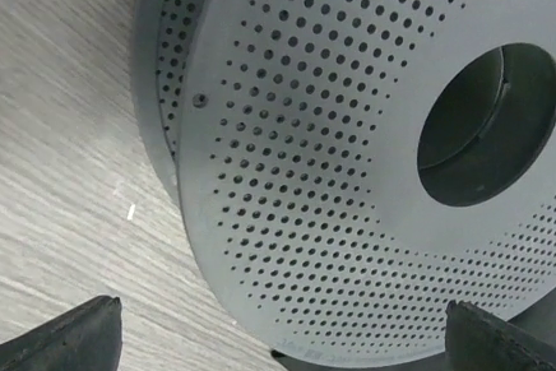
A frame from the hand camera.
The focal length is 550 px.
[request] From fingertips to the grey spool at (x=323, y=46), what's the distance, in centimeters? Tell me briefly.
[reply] 7 centimetres away.
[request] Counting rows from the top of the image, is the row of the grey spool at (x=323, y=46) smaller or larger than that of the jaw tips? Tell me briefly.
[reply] The row number is smaller for the grey spool at (x=323, y=46).
